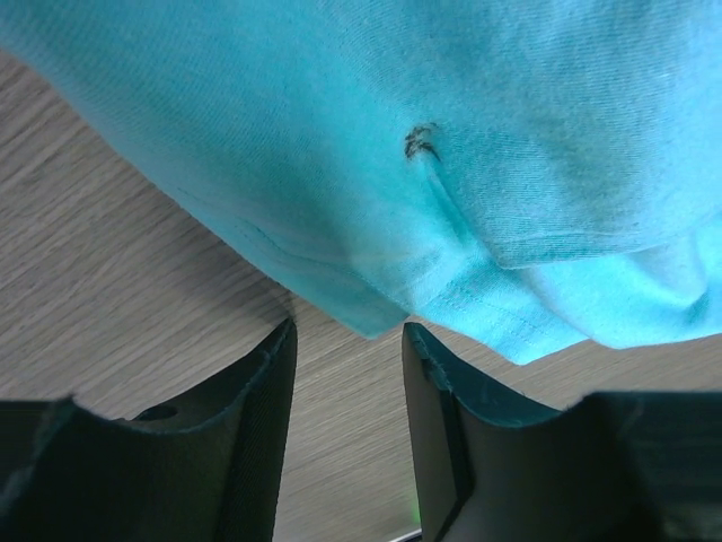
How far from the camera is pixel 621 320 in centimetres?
14.6

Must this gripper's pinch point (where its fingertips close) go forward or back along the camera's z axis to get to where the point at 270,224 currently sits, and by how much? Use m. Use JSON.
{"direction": "back", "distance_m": 0.043}

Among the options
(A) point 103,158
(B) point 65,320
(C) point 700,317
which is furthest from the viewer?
(C) point 700,317

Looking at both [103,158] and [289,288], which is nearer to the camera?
[103,158]

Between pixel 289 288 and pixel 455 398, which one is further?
pixel 289 288

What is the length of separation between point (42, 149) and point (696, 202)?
0.134 metres

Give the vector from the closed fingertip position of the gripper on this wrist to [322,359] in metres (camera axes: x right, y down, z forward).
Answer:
(-0.012, 0.014, 0.017)

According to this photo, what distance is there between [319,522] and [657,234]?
28.0 cm

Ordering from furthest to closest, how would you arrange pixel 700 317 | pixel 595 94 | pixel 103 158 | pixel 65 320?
pixel 700 317, pixel 65 320, pixel 103 158, pixel 595 94

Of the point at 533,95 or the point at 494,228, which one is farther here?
the point at 494,228

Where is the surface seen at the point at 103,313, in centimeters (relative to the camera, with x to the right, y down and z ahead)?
(-7.6, 1.2, 12.9)

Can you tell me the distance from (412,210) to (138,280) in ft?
0.257

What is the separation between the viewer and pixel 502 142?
0.282 ft

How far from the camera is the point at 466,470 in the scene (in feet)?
0.207

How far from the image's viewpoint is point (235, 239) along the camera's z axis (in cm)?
11.3

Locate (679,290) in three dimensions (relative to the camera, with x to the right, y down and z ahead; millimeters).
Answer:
(104, 6, 143)

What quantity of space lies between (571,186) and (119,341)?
13.4 cm

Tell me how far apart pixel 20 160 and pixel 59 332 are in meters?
0.058

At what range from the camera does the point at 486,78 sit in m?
0.071

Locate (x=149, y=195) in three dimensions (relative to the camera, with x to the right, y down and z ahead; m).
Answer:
(-0.051, -0.019, 0.107)

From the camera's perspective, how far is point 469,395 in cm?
8.2

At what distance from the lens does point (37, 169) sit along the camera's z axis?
97mm

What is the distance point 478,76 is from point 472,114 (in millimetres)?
12

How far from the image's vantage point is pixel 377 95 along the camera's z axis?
8.4 centimetres

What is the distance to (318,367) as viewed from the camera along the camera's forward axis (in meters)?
0.170

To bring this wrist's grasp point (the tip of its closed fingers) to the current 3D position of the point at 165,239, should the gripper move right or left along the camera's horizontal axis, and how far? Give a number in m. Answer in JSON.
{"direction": "left", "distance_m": 0.048}

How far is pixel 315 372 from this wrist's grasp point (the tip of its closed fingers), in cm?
3.3
